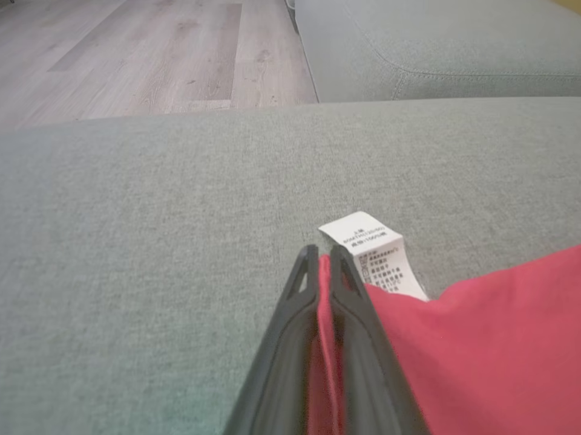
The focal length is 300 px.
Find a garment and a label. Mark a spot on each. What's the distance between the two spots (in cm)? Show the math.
Garment: pixel (557, 346), depth ≈ 11.0 cm
Label: pixel (372, 242), depth ≈ 13.0 cm
Offset in the image plane ≈ 7.9 cm
Depth offset = 13.0 − 11.0 = 2.0 cm
Straight-line distance = √(offset in the image plane² + depth offset²) = √(7.9² + 2.0²) = 8.1 cm
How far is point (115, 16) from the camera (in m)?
1.522
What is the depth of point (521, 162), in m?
0.189
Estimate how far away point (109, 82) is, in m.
1.029
